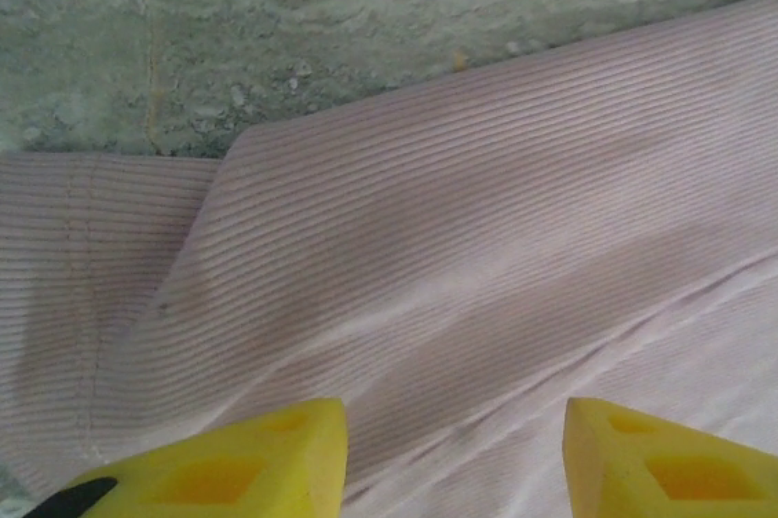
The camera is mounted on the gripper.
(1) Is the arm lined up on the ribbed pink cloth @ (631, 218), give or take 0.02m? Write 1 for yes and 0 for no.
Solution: 0
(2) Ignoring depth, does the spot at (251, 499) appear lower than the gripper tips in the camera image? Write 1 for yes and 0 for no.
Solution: 1
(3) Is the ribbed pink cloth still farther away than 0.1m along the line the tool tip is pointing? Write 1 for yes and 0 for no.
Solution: 0
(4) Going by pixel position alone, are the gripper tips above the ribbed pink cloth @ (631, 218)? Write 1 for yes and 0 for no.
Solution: 0
